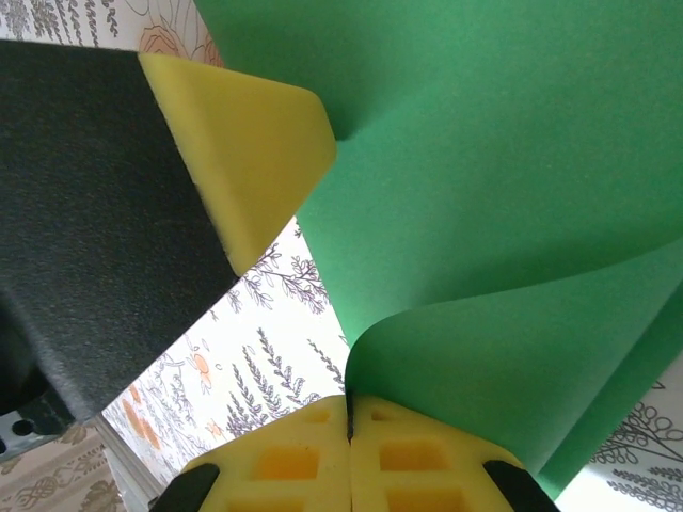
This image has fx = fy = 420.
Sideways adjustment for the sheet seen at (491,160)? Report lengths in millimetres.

right: 25

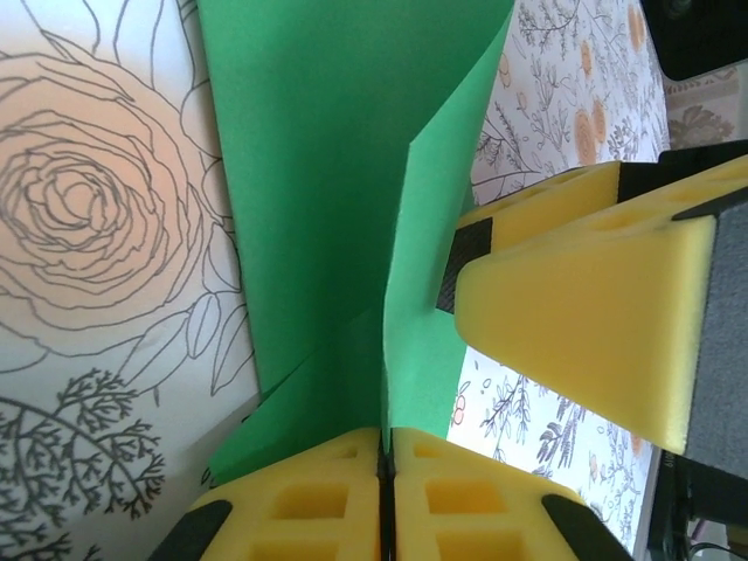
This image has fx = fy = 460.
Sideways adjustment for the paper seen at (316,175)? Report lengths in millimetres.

left: 14

